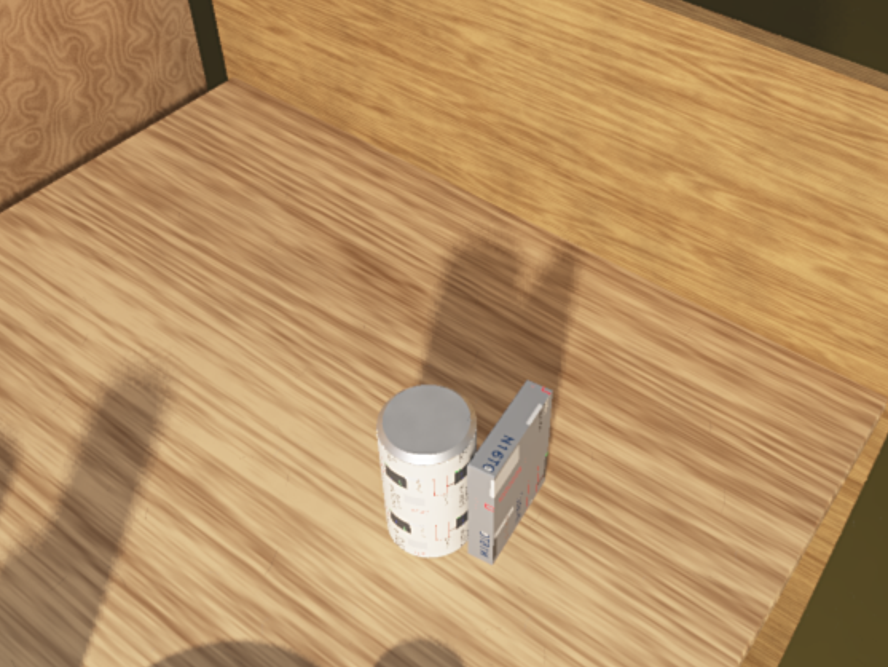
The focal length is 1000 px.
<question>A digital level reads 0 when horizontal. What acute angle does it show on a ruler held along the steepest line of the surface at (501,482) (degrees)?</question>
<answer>90 degrees</answer>
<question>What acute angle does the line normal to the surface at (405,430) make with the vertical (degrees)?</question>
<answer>0 degrees</answer>
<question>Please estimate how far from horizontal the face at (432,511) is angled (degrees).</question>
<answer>90 degrees</answer>
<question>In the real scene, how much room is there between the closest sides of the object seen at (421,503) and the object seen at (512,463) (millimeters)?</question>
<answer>4 millimetres</answer>
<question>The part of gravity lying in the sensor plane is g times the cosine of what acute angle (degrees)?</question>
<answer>48 degrees</answer>
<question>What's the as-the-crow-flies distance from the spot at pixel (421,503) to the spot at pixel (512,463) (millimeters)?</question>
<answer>66 millimetres</answer>
